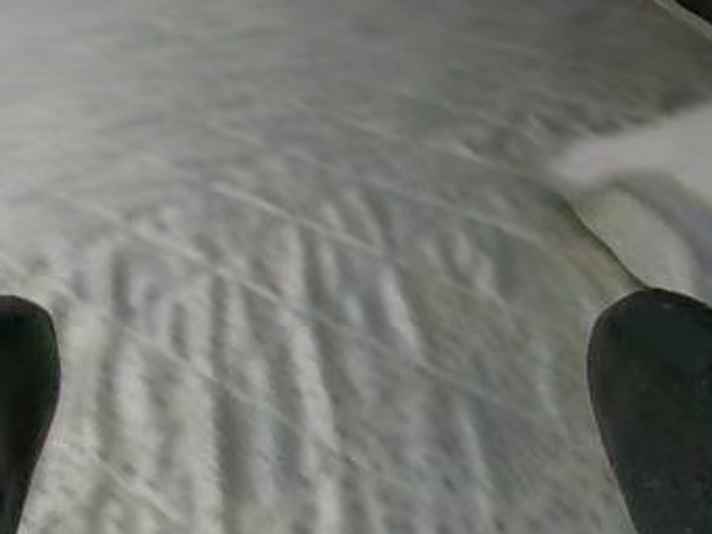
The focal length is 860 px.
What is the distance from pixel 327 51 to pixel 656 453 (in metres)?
0.952

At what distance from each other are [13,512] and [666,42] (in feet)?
3.542

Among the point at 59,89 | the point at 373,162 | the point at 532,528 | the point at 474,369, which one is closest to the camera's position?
the point at 532,528

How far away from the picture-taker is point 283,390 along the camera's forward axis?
53.9 centimetres

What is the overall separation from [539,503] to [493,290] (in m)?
0.196

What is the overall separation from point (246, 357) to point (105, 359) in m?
0.094

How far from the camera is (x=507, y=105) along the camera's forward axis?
897 millimetres

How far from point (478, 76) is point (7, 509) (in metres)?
0.916

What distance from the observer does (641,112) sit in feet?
2.930

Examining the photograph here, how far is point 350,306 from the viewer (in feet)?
2.015

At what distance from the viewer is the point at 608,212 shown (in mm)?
639

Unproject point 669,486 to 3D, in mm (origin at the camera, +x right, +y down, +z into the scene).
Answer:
(31, 22, 86)

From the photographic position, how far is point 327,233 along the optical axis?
0.690 metres

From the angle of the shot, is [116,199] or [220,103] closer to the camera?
[116,199]

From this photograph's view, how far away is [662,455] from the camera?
8.8 centimetres

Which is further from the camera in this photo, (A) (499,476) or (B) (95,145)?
(B) (95,145)

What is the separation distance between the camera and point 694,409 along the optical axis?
0.082 meters

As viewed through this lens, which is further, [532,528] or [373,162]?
[373,162]

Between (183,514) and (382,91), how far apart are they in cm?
57.5

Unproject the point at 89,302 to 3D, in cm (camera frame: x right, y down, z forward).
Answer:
(-19.3, 2.6, 60.1)

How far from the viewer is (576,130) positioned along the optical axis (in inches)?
33.63

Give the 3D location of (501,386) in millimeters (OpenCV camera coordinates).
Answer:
(92, 77, 555)

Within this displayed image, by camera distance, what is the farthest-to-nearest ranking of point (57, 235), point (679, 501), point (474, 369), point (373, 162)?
1. point (373, 162)
2. point (57, 235)
3. point (474, 369)
4. point (679, 501)
